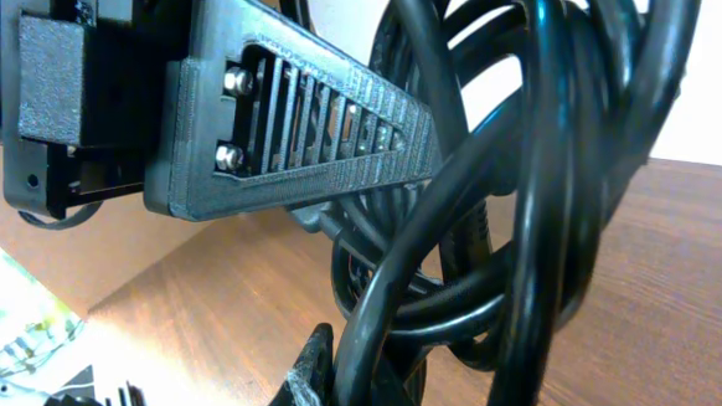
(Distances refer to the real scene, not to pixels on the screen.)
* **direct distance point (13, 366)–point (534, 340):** 305 centimeters
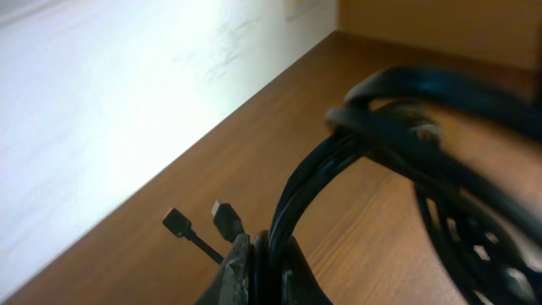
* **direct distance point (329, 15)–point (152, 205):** 76 centimeters
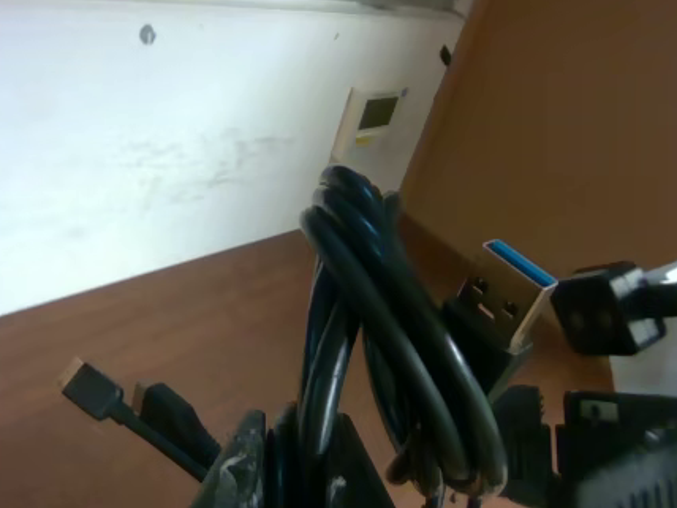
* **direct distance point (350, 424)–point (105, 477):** 49 centimeters
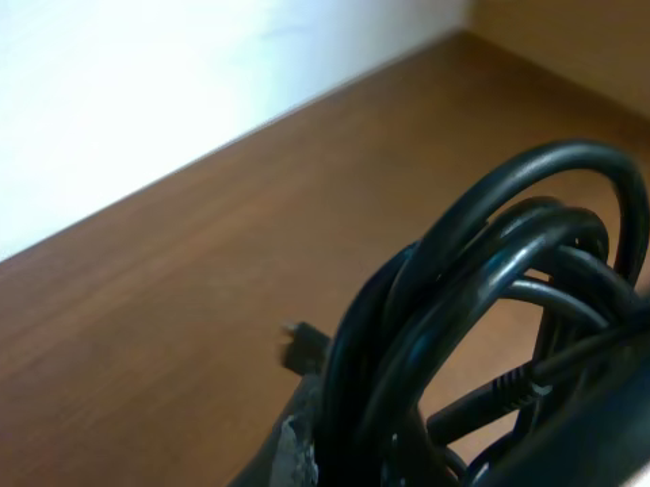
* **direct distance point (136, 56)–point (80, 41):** 6 centimeters
